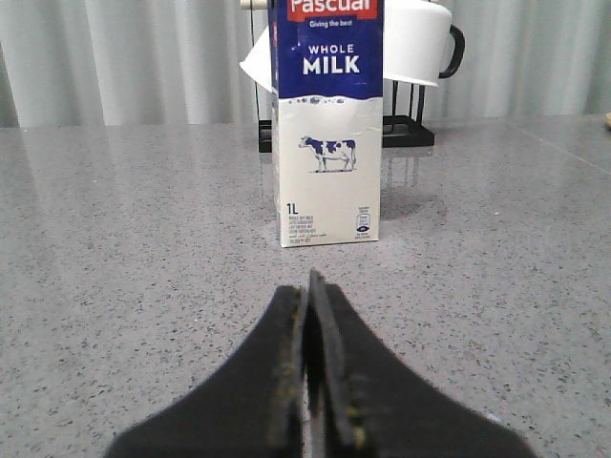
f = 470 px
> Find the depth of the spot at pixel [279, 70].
29.8 centimetres
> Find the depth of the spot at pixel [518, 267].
31.9 centimetres
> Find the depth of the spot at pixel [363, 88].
30.6 centimetres
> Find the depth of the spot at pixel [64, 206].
43.7 centimetres
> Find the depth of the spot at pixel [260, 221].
39.7 centimetres
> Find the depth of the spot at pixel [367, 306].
27.8 centimetres
